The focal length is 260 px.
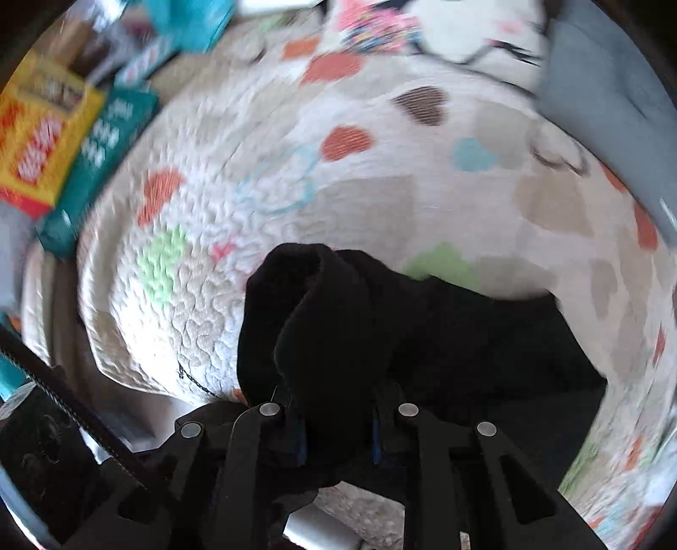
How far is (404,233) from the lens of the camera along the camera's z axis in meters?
0.233

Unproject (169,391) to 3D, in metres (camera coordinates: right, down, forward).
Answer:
(-0.221, 0.134, 0.279)

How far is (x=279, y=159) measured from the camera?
273 mm

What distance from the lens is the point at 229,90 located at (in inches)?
11.48

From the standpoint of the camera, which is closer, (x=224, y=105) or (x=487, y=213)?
(x=487, y=213)

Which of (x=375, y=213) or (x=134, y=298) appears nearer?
(x=375, y=213)

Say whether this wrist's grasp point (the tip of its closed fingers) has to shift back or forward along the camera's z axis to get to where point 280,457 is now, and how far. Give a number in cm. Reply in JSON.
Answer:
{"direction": "back", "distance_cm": 6.9}

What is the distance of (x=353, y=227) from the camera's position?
24.3 cm

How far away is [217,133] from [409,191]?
0.274 meters

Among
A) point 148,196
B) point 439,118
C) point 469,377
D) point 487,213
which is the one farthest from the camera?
point 148,196

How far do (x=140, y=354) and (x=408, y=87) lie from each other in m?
0.522

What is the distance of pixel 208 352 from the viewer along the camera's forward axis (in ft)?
0.812

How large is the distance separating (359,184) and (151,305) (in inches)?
11.25

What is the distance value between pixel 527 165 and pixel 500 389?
250mm

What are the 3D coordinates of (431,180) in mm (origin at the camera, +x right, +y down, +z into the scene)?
(101, -115, 240)

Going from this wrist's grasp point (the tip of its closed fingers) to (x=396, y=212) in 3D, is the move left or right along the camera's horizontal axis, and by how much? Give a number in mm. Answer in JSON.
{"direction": "right", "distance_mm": 59}

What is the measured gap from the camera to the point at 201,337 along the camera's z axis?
24.9 centimetres

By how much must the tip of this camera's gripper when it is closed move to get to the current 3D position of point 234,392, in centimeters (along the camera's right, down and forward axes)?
(-10.7, 7.1, 11.8)

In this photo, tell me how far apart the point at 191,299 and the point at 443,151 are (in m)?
0.323

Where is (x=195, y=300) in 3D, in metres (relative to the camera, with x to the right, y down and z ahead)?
(-0.150, 0.010, 0.253)

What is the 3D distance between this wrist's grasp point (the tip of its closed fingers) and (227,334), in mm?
155

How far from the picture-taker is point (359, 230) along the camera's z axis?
241 millimetres

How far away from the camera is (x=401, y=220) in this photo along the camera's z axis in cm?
23.7

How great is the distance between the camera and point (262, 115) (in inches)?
11.36

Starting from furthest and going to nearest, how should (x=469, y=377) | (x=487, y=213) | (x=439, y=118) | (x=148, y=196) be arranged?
(x=148, y=196)
(x=439, y=118)
(x=487, y=213)
(x=469, y=377)

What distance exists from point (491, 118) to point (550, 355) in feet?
0.948
